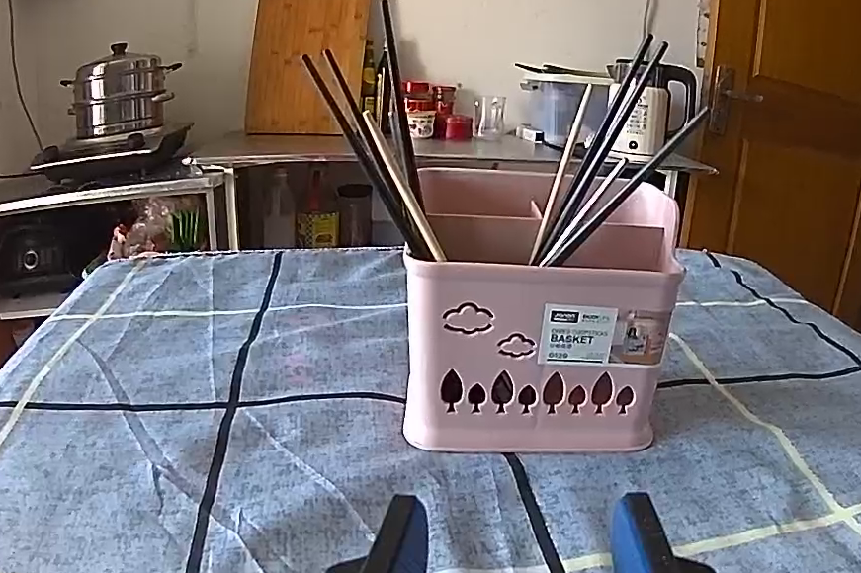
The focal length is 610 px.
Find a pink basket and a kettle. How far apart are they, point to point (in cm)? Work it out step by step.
Pink basket: pixel (522, 359), depth: about 32.1 cm
Kettle: pixel (653, 119), depth: about 129.5 cm
Offset in the image plane: about 62.5 cm
Depth offset = 129.5 - 32.1 = 97.4 cm
Total distance = sqrt(offset in the image plane^2 + depth offset^2) = sqrt(62.5^2 + 97.4^2) = 115.7 cm
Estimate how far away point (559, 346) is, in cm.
31.9
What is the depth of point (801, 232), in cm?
165.8
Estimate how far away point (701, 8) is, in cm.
162.5
